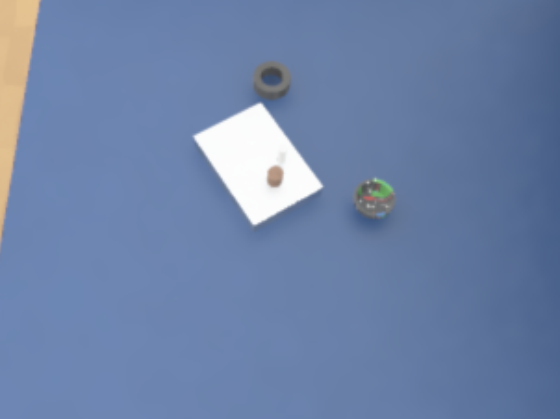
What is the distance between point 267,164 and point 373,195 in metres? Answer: 0.14
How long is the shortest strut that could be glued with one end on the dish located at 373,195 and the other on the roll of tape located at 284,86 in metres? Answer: 0.17
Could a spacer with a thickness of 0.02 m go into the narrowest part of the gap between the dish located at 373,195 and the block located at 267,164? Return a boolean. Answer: true
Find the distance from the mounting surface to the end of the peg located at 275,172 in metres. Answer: 0.02
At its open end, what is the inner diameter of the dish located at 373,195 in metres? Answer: 0.05
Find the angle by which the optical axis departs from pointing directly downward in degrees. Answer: 27
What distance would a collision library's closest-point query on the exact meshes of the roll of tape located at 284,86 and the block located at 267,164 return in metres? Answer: 0.02
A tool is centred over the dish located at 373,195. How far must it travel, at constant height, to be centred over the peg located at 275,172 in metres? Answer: 0.13
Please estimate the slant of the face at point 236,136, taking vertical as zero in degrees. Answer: 90
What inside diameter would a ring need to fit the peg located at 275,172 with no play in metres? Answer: 0.02
